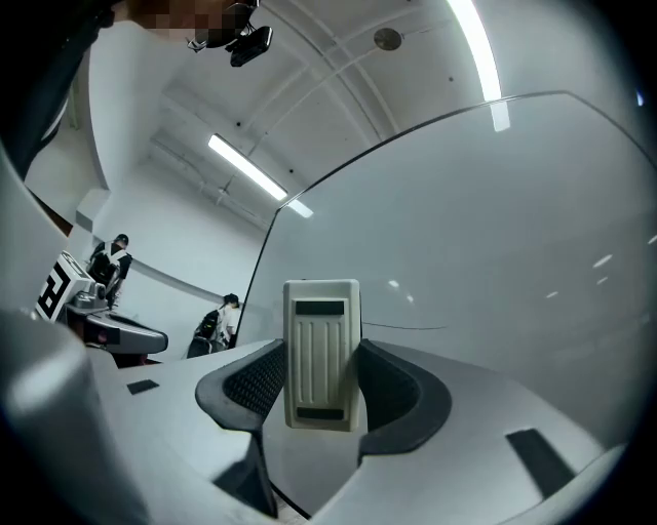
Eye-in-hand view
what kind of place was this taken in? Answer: It's an indoor room with white walls and pipes running along the ceiling.
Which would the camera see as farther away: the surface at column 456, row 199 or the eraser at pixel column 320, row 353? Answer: The surface at column 456, row 199.
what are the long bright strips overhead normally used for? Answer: They're light fixtures, used to light up the space.
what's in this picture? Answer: A fisheye view of a gripper with a ribbed cream-colored block between its black fingers, facing a large glossy pale panel, with two people in the background.
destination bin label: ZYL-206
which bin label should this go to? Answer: ZYL-206
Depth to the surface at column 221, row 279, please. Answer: ~263.3 centimeters.
